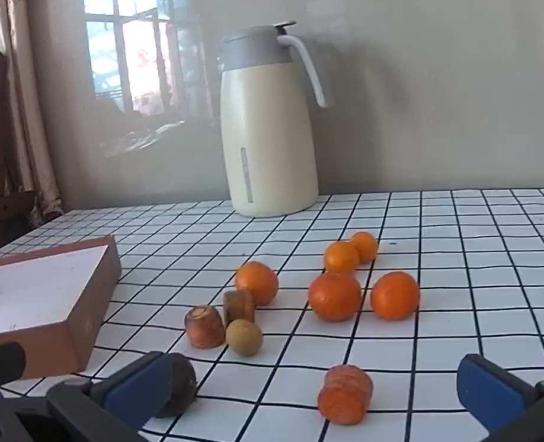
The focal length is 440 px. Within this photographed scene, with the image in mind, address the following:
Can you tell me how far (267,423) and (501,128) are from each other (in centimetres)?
58.6

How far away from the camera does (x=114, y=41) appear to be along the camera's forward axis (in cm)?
79.6

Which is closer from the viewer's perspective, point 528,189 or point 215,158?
point 528,189

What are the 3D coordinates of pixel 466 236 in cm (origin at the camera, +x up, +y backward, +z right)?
(-1.5, -47.2, 22.1)

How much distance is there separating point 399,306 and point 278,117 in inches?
14.24

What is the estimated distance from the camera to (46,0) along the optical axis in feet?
2.688

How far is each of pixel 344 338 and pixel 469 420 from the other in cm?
12.5

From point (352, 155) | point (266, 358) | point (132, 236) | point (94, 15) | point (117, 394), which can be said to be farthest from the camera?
point (94, 15)

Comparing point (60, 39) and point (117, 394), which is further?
point (60, 39)

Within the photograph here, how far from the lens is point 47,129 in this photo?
914 mm

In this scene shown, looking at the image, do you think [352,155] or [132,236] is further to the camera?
[352,155]

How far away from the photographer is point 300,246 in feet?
1.703

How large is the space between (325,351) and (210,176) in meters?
0.554

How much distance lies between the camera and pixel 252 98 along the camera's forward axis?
0.598 meters

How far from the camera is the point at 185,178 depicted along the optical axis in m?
0.831

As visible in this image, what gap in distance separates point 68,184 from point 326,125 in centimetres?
60.1

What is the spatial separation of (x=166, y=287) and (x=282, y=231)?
18.0 centimetres

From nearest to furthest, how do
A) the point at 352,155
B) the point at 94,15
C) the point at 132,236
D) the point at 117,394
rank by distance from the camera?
the point at 117,394, the point at 132,236, the point at 352,155, the point at 94,15

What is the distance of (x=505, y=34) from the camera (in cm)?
57.5

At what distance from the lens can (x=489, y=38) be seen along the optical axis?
23.05 inches

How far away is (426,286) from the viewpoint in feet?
1.233

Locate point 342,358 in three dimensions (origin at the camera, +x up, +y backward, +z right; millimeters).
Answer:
(-96, -299, 49)

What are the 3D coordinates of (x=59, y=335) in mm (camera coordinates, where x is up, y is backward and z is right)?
(-85, -310, -168)
